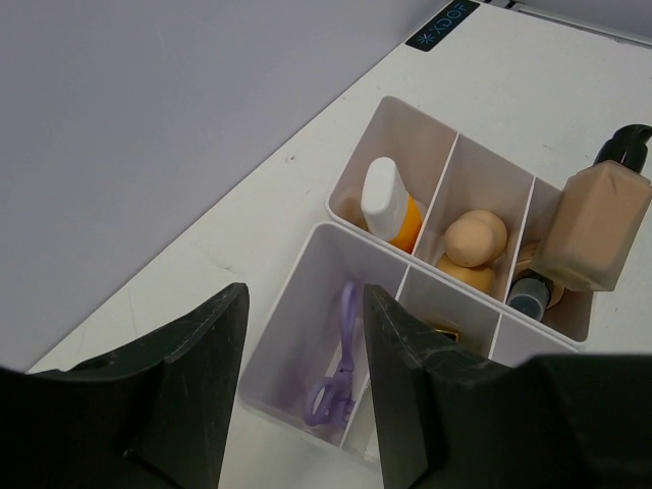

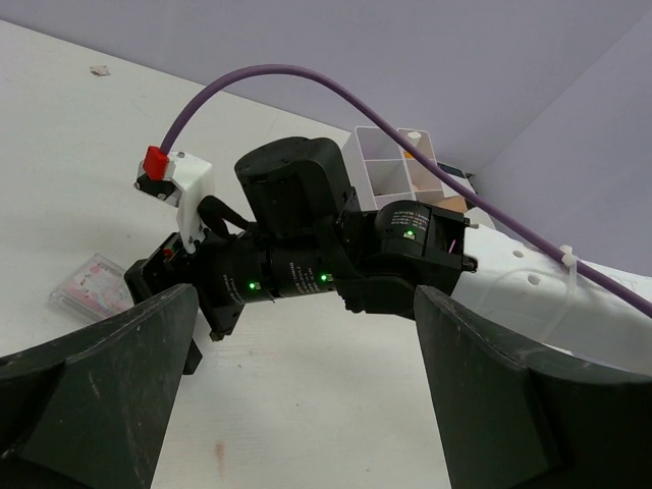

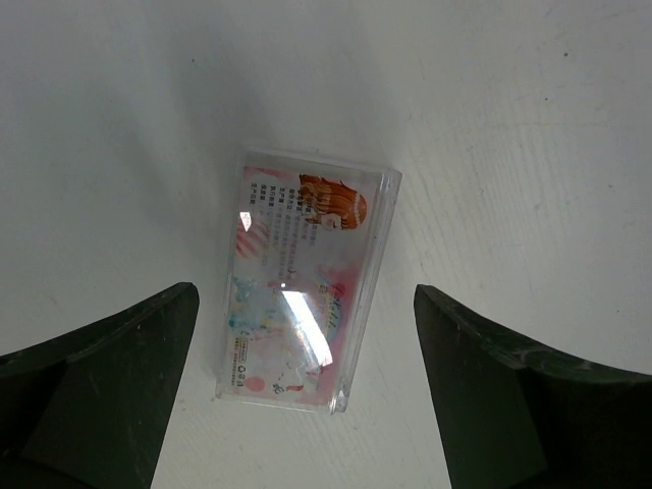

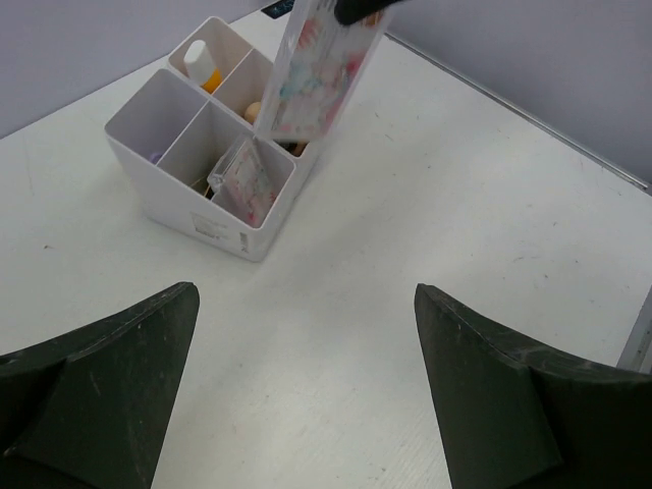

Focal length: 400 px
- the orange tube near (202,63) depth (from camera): 0.38 meters
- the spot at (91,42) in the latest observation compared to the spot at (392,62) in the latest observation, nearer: the spot at (91,42) in the latest observation
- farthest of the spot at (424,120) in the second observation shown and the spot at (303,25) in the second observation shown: the spot at (424,120) in the second observation shown
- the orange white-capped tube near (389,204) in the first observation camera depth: 0.19 meters
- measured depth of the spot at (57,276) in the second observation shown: 0.39 meters
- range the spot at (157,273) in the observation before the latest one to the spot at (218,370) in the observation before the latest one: 0.06 meters
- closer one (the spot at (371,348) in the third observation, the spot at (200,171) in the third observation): the spot at (200,171) in the third observation
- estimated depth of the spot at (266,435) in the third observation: 0.21 meters
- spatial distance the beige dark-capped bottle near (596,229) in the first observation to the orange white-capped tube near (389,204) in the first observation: 0.12 meters
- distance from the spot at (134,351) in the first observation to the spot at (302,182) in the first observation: 0.32 meters
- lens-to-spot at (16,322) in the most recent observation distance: 0.38 meters
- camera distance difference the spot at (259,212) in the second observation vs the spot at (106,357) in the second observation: 0.19 meters
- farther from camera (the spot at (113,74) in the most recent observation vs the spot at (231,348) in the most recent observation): the spot at (113,74) in the most recent observation
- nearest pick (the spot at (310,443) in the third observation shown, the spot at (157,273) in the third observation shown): the spot at (157,273) in the third observation shown
